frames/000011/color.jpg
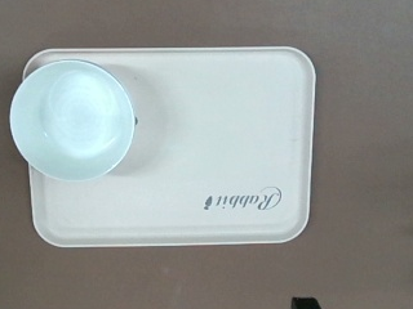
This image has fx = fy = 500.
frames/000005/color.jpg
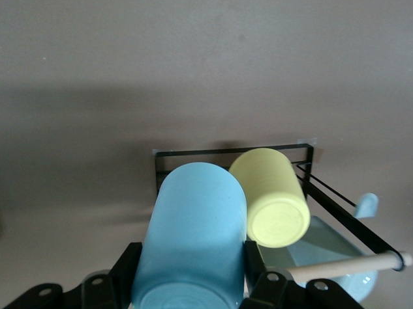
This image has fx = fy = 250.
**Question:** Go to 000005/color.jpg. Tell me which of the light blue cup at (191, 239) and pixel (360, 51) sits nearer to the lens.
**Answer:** the light blue cup at (191, 239)

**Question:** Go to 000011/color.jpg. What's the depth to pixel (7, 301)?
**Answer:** ~58.3cm

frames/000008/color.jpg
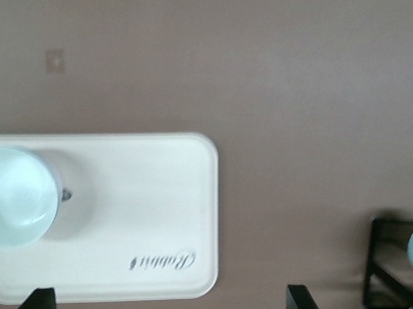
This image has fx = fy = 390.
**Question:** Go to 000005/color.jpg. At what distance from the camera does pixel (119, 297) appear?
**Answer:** ~11.6cm

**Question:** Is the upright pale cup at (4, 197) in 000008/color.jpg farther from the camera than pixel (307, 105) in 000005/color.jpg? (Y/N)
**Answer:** Y

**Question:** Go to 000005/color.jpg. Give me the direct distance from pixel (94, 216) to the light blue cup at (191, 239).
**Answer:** ~28.2cm

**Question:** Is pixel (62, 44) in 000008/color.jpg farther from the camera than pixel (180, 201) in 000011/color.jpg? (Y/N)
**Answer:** N

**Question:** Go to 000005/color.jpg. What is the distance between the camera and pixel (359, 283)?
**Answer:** ~25.1cm

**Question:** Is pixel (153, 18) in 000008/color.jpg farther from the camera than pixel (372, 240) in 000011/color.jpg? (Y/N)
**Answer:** N

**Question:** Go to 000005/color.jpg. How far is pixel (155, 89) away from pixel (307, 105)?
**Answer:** ~21.6cm

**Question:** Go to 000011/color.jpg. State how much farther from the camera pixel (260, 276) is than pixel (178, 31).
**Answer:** ~8.5cm

